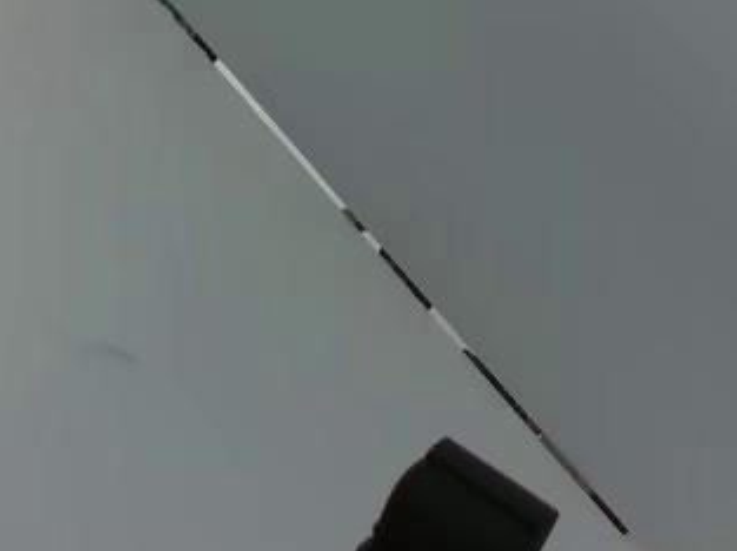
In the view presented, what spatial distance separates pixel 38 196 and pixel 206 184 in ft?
0.319

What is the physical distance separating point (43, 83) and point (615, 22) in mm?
359

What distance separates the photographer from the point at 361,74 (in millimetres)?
766

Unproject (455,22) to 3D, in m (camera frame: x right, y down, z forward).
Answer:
(0.042, -0.123, 0.693)

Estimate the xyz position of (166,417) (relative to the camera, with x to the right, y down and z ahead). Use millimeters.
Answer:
(-113, 80, 794)

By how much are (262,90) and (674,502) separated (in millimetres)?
329

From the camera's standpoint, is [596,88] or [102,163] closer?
[596,88]

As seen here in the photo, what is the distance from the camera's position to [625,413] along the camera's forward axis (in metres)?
0.778

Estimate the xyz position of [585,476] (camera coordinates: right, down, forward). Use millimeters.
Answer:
(124, 116, 835)

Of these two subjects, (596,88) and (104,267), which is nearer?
(596,88)

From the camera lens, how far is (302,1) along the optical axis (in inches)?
30.07

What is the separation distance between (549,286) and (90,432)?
0.263 meters

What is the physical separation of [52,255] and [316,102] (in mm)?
174

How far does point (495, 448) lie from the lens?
82.9 cm

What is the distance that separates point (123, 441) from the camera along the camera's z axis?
786 millimetres

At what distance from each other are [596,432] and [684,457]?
5.5 centimetres

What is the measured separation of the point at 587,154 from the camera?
68.5cm

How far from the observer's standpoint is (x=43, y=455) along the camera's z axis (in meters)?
0.775

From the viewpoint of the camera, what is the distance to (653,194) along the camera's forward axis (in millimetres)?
671

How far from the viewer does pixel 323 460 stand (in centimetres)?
80.6
